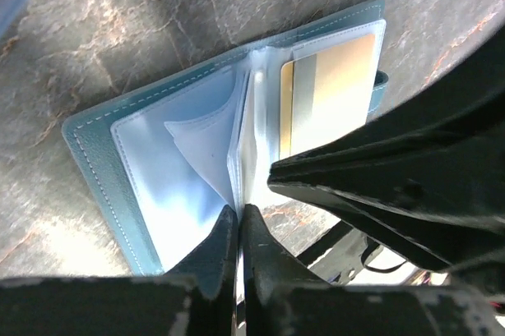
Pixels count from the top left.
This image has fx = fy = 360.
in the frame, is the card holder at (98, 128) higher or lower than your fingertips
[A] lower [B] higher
B
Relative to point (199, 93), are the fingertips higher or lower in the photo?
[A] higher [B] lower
B
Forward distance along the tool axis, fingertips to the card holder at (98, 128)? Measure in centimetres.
0.9 centimetres.
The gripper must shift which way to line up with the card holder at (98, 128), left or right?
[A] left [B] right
A
